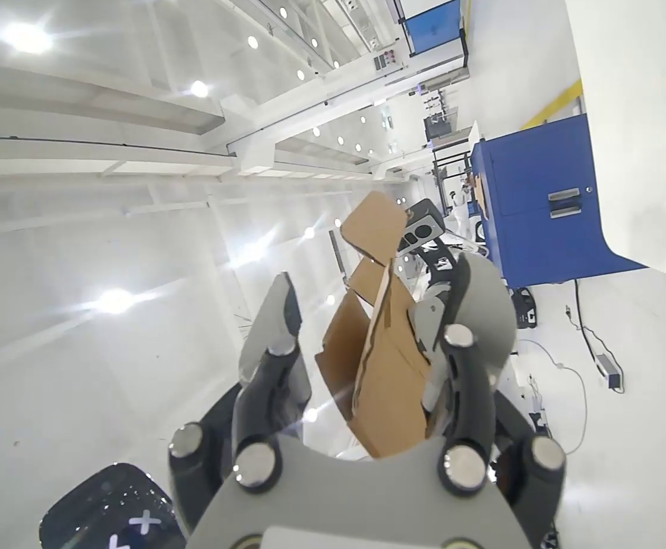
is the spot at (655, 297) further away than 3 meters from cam No
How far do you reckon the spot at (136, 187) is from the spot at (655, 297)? Straight line: 505.2 centimeters.
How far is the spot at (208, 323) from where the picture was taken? 401.4 centimeters.
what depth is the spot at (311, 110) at The camera is 486.2 centimeters from the spot at (311, 110).
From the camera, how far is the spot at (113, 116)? It's 363.0 centimeters away.
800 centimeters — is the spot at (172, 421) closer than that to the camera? Yes
